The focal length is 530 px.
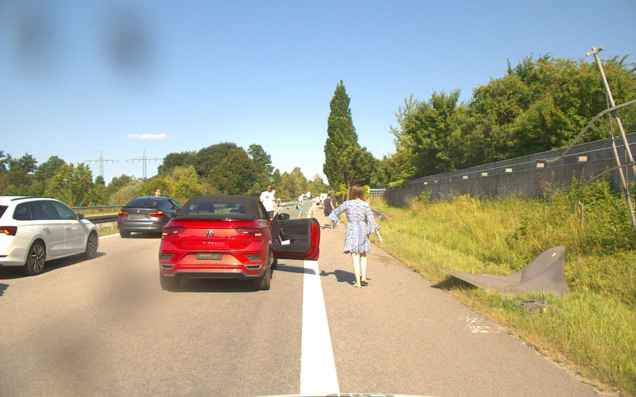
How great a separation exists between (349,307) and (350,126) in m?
59.6

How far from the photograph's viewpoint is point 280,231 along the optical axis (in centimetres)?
1084

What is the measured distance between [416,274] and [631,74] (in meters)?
13.2

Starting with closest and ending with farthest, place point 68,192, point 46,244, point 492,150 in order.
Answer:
point 46,244 → point 492,150 → point 68,192

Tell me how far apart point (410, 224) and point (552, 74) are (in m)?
9.04

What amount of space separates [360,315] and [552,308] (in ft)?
8.04

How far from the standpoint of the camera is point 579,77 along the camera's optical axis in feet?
56.7

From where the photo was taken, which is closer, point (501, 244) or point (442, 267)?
point (442, 267)

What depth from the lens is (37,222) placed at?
10439 mm

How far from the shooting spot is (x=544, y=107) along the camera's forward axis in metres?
18.5

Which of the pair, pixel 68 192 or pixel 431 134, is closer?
pixel 431 134

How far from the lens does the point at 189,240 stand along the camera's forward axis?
27.1 feet

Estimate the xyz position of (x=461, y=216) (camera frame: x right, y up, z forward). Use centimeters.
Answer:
(528, -77, 2043)

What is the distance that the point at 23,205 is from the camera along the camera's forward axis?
998cm

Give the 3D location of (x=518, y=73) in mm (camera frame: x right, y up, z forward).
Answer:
(8985, 5327, 24605)

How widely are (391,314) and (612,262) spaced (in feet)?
16.9

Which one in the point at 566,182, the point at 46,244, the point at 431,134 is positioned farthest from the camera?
the point at 431,134

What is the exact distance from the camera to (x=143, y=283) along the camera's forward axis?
9.52 m

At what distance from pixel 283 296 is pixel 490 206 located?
41.8 ft

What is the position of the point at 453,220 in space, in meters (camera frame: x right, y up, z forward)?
(5.13, -0.93, 21.06)

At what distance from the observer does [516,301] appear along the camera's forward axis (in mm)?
7554

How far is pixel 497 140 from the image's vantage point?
73.7ft

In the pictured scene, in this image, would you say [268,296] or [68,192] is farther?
[68,192]
